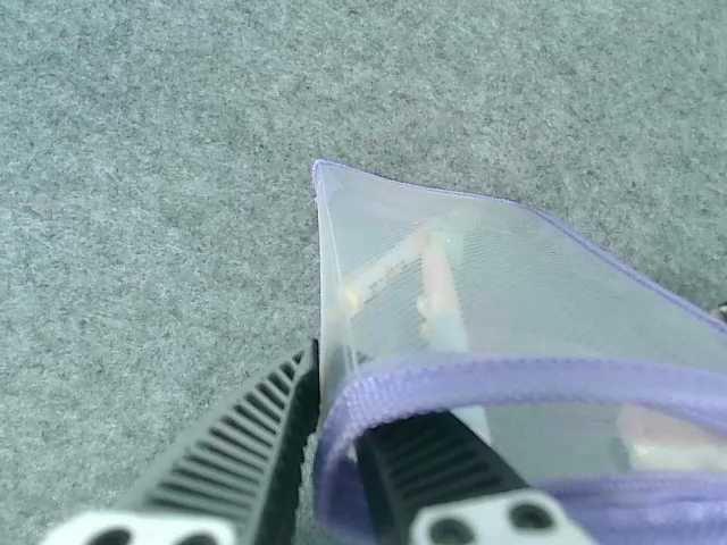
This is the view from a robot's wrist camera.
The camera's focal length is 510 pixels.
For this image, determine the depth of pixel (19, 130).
around 26.5 cm
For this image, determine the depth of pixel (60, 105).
around 27.1 cm
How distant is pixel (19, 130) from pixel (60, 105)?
around 2.4 cm
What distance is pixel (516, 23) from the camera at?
around 32.8 cm
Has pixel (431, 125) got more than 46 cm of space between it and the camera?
nope
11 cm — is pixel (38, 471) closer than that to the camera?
nope
